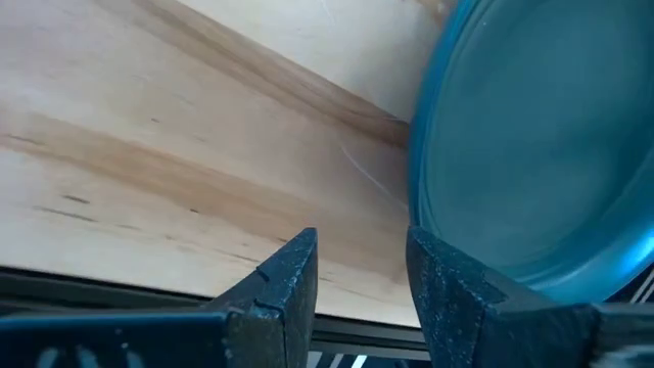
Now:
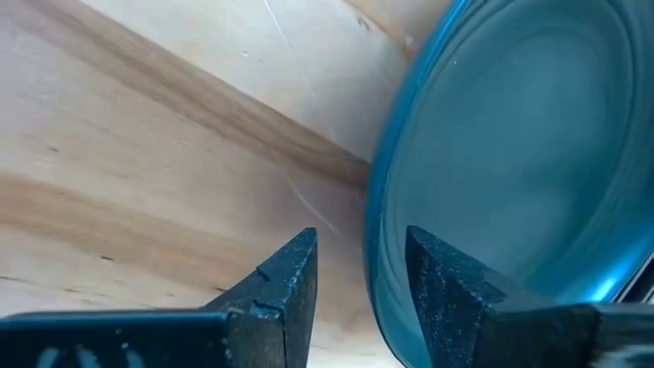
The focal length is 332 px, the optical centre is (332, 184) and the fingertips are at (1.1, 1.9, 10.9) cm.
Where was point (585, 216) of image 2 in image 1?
[623, 178]
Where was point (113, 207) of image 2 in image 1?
[197, 166]
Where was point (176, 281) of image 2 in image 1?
[249, 232]
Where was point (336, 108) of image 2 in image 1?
[378, 74]
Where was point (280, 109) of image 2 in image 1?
[329, 78]
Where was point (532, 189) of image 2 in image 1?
[565, 156]
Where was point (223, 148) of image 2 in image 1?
[282, 114]
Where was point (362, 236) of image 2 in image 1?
[407, 195]
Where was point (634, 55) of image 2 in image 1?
out of view
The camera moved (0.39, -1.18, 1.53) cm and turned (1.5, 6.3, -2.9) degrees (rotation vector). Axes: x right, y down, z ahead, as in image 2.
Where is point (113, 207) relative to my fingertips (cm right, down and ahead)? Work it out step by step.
Same point in image 1: (197, 166)
Lens distortion: small
Corrected for the turn = (197, 166) rotated by (-1.5, -6.3, 2.9) degrees = (153, 166)
Disparity in y = 166 - 207 = -41 px
Pixels from centre = 166 - 184 = -18 px
Depth = (focal length · move down - pixels from centre · move ahead) / disparity = (332 · (-1.18) - (-18) · 1.53) / (-41) = (-391.76 - (-27.54)) / (-41) = -364.22 / (-41) = 8.9 cm
Right of the camera = (x - centre x) · depth / focal length = (113 - 332) · 8.9 / 332 = -5.9 cm
Down from the camera = (y - centre y) · depth / focal length = (207 - 184) · 8.9 / 332 = 0.6 cm
Offset = (right, down, depth) - fingertips = (-5.9, 0.6, 8.9) - (1.1, 1.9, 10.9) = (-7.0, -1.3, -2.0) cm
Is that point where the fingertips would close? no
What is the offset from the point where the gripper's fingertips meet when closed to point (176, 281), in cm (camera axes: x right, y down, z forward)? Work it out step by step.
Same point in image 1: (249, 232)
Lens distortion: small
Corrected for the turn = (249, 232) rotated by (-1.5, -6.3, 2.9) degrees = (206, 237)
Disparity in y = 237 - 281 = -44 px
Pixels from centre = 237 - 184 = 53 px
Depth = (focal length · move down - pixels from centre · move ahead) / disparity = (332 · (-1.18) - 53 · 1.53) / (-44) = (-391.76 - 81.09) / (-44) = -472.85 / (-44) = 10.7 cm
Right of the camera = (x - centre x) · depth / focal length = (176 - 332) · 10.7 / 332 = -5.0 cm
Down from the camera = (y - centre y) · depth / focal length = (281 - 184) · 10.7 / 332 = 3.1 cm
Offset = (right, down, depth) - fingertips = (-5.0, 3.1, 10.7) - (1.1, 1.9, 10.9) = (-6.1, 1.2, -0.2) cm
Is that point where the fingertips would close? no
